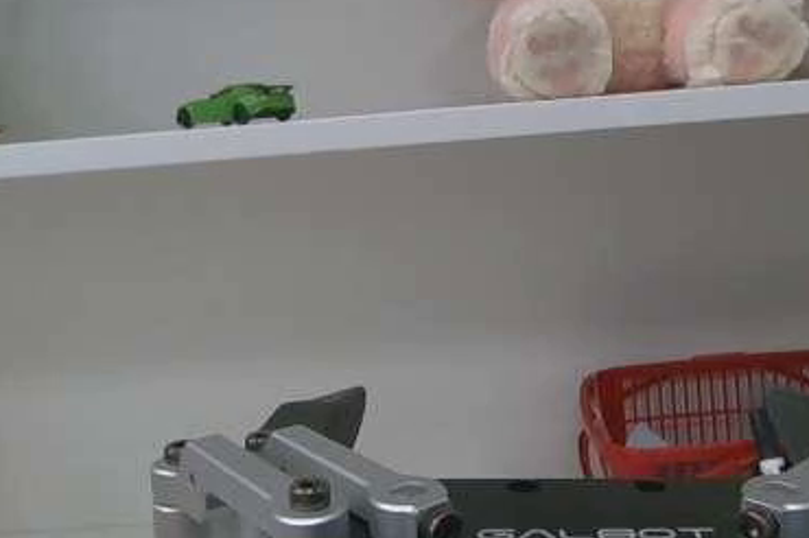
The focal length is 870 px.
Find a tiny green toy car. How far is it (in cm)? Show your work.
Location: (237, 106)
Opposite edges: (179, 108), (295, 99)
Apparent span = sqrt((295 - 179)^2 + (108 - 99)^2) = 116 px
Real span ≈ 7.5 cm
Depth = focal length * real span / apparent span = 870 * 7.5 / 116 = 56.2 cm
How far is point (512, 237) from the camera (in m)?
0.725
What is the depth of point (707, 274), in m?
0.729
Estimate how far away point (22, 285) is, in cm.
73.1
